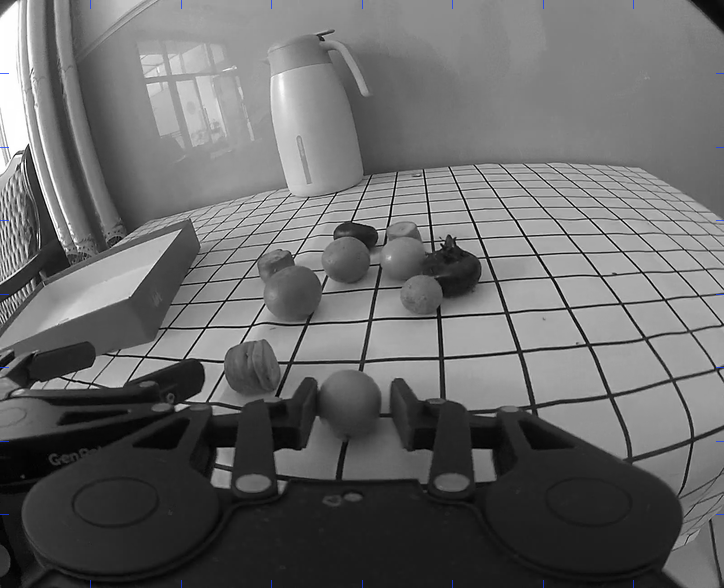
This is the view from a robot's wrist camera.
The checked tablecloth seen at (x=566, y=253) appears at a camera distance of 0.253m.
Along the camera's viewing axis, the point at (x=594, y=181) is 0.404m out.
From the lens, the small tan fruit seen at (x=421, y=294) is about 0.213m away.
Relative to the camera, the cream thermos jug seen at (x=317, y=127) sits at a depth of 0.451m.
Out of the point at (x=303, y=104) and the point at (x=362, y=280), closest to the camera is the point at (x=362, y=280).
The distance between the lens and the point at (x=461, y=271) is 0.224m.
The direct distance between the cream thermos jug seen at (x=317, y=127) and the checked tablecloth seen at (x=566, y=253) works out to 0.383m.
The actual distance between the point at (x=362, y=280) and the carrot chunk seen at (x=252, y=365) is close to 0.129m.
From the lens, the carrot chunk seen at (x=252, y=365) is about 0.178m away.
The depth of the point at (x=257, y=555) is 0.039m.
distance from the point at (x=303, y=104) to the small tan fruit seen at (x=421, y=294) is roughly 0.384m
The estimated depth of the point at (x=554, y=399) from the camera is 0.146m.
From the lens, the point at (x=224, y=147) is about 0.600m away.
